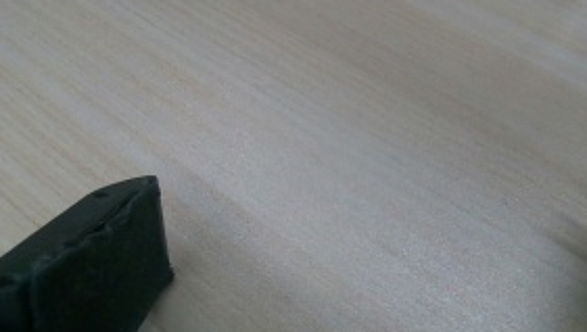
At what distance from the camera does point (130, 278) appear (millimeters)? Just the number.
77

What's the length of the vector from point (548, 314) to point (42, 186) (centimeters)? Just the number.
11.9

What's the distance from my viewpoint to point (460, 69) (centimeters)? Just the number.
11.8

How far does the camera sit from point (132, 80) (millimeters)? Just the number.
127

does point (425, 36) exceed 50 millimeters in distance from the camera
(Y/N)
Y

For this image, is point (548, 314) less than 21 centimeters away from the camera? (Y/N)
Y

